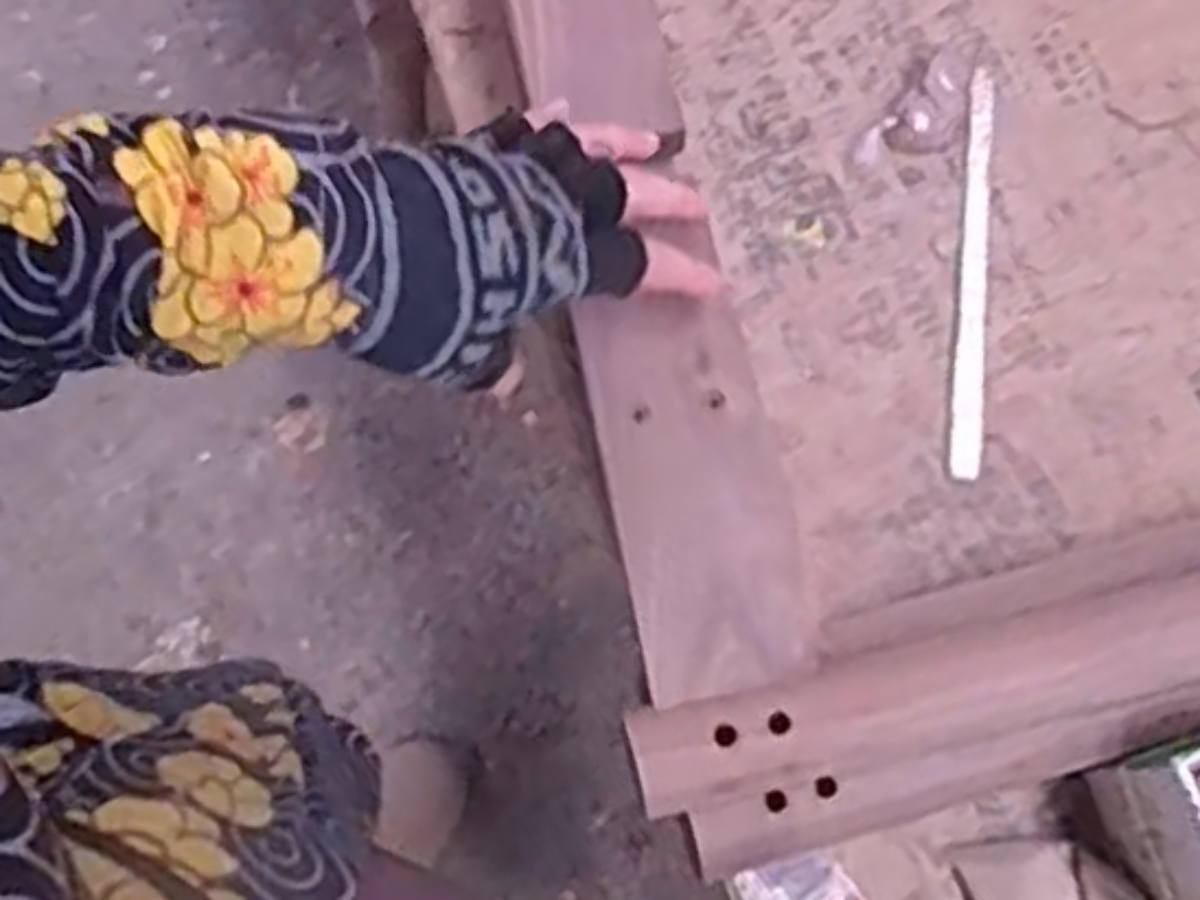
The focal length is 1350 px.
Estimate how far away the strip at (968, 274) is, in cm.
66.6
